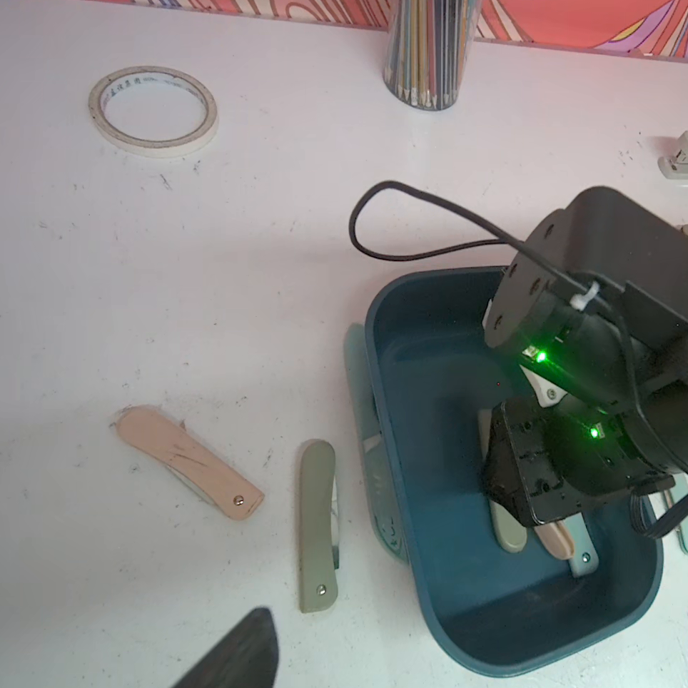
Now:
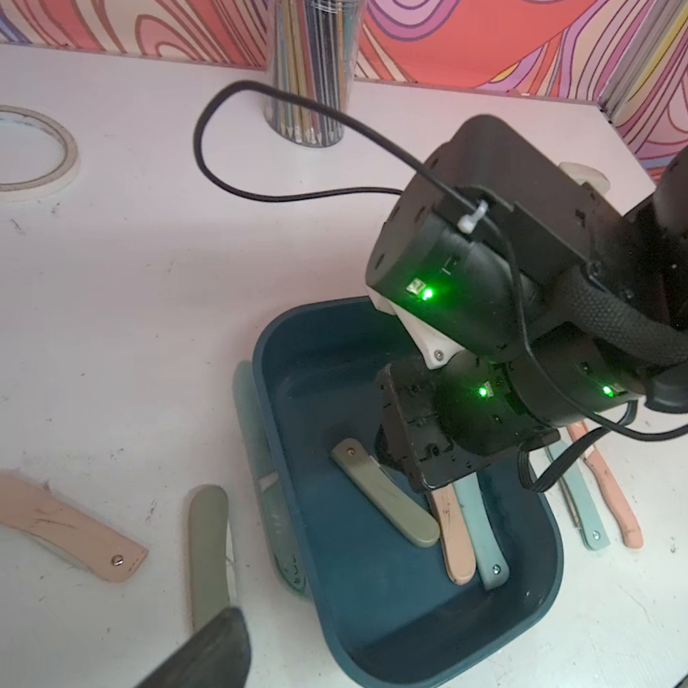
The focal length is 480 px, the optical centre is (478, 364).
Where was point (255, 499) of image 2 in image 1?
[359, 458]
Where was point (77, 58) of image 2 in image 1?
[219, 21]
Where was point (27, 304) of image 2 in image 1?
[171, 255]
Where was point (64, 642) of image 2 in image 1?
[193, 567]
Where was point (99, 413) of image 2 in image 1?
[227, 362]
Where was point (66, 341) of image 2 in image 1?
[202, 292]
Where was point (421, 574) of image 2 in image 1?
[511, 554]
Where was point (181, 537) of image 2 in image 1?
[293, 485]
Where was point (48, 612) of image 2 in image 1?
[181, 538]
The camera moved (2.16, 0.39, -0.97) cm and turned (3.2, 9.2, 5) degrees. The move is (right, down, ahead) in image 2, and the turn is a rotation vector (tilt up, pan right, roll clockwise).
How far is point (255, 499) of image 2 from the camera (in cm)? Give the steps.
Same point in image 1: (359, 458)
Lens distortion: small, but non-square pixels can throw off triangulation
Depth by eye: about 32.4 cm
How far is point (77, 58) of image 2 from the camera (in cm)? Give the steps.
Same point in image 1: (219, 21)
Lens distortion: small, but non-square pixels can throw off triangulation
Depth by eye: about 45.1 cm
